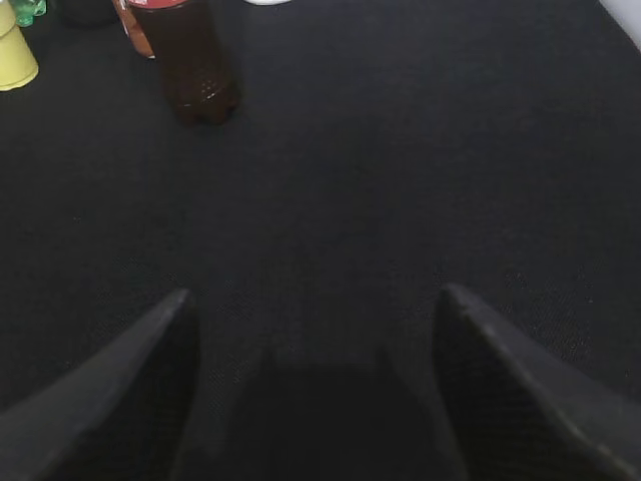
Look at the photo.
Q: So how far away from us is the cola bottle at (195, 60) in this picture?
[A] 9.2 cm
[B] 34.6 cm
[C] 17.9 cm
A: [B] 34.6 cm
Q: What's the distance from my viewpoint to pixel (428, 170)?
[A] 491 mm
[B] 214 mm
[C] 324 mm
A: [C] 324 mm
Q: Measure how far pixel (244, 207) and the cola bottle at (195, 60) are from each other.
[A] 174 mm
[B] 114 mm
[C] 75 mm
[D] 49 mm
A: [B] 114 mm
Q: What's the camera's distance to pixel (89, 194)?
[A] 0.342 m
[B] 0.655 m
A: [A] 0.342 m
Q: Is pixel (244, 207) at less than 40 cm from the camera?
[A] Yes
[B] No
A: [A] Yes
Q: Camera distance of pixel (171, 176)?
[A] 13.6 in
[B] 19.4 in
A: [A] 13.6 in
